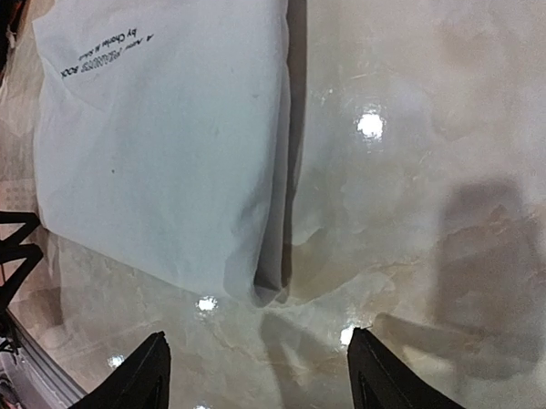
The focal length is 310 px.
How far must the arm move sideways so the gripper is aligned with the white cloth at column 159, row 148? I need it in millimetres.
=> left 51 mm
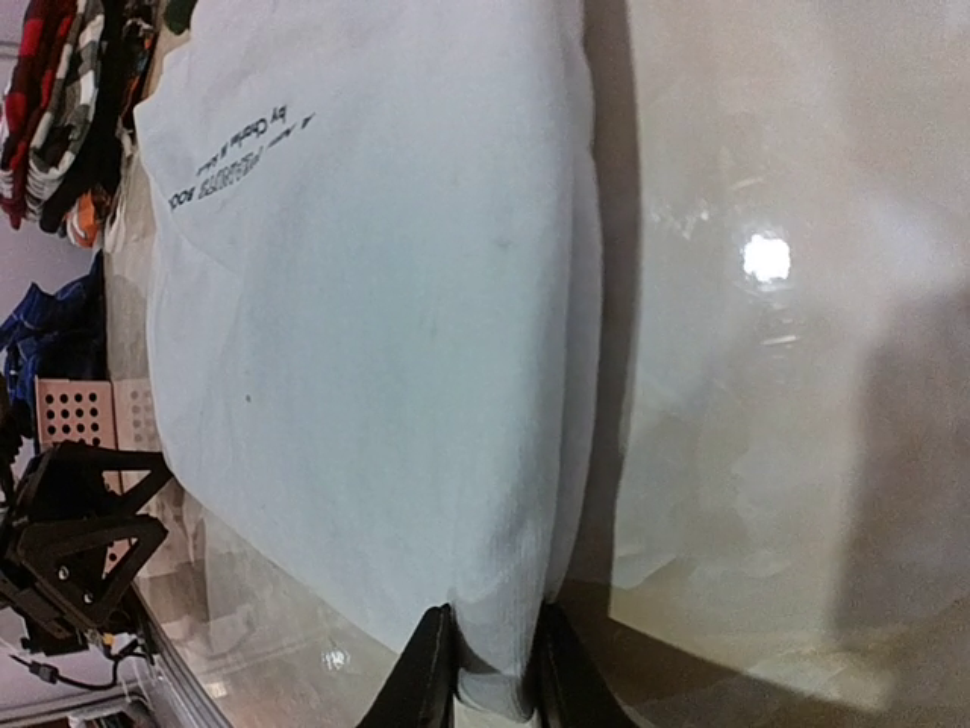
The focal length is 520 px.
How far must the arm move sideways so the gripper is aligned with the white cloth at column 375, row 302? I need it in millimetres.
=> left 28 mm
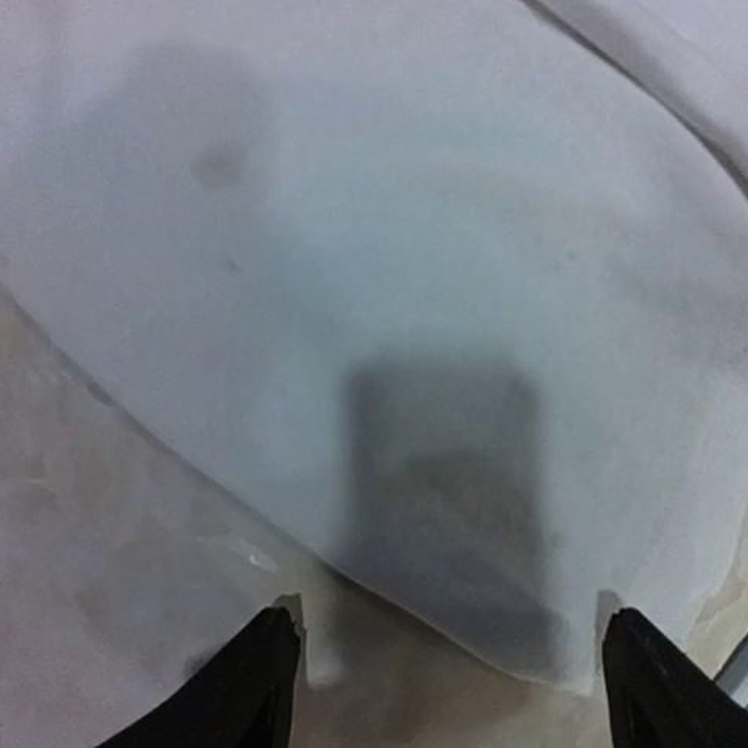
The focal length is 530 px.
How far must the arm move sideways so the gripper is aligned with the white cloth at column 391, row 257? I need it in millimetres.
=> left 11 mm
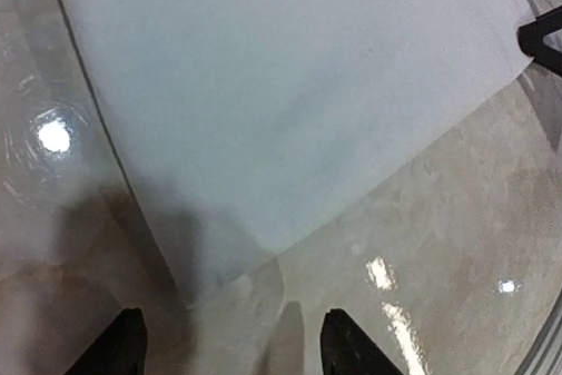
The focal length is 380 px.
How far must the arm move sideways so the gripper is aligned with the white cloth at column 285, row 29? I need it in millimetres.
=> right 18 mm
